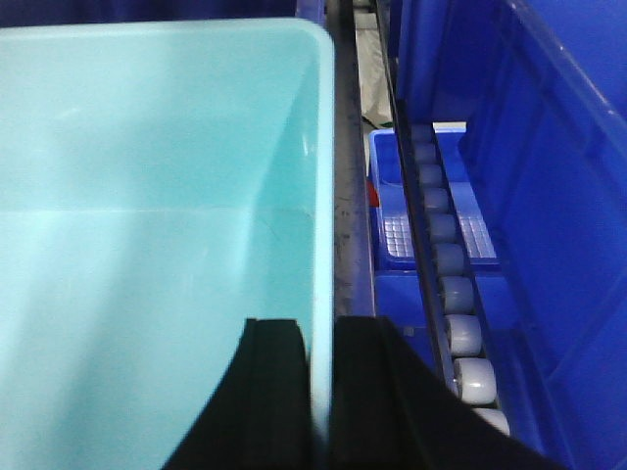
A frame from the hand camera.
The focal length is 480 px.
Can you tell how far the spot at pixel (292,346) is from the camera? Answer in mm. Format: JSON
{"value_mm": 99}
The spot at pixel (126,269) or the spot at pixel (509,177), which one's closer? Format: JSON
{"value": "spot at pixel (126,269)"}
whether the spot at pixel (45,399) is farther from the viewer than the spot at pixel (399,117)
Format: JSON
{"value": false}
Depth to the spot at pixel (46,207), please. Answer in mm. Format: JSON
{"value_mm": 230}
